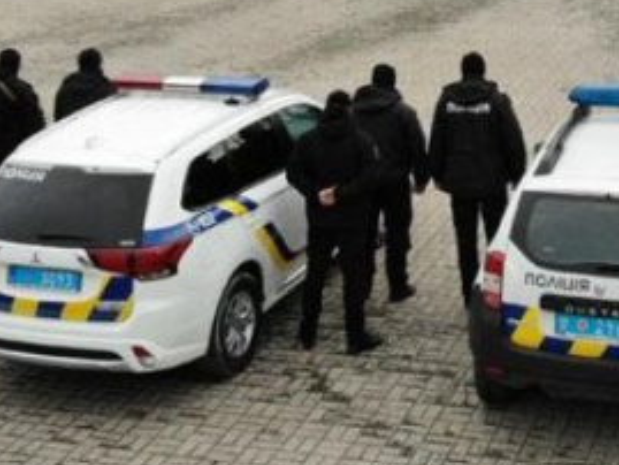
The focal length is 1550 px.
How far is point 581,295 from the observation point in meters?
7.92

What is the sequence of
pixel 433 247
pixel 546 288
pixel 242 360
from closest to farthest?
pixel 546 288, pixel 242 360, pixel 433 247

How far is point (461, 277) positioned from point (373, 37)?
10.2 metres

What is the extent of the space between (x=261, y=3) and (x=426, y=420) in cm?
1524

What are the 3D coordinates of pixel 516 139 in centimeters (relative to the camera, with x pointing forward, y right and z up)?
(991, 132, 60)

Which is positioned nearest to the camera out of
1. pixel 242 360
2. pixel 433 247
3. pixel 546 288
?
pixel 546 288

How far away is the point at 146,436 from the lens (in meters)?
8.61

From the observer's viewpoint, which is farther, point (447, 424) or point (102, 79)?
point (102, 79)

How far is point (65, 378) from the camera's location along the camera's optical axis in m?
9.48

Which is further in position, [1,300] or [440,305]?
[440,305]

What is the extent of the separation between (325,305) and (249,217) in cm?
141

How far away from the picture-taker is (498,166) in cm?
994

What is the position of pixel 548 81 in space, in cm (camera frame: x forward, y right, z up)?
(1732, 268, 169)

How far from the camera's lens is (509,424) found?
8527mm

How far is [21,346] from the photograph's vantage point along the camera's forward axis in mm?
8738

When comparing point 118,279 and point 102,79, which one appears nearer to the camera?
point 118,279

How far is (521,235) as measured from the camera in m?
8.16

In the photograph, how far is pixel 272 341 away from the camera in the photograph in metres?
9.96

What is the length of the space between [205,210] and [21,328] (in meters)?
1.24

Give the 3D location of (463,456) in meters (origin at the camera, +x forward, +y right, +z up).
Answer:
(8.15, 0.80, -1.16)

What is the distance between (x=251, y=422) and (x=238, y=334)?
786 millimetres

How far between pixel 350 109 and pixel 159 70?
9022 millimetres

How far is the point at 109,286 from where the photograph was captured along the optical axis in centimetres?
858
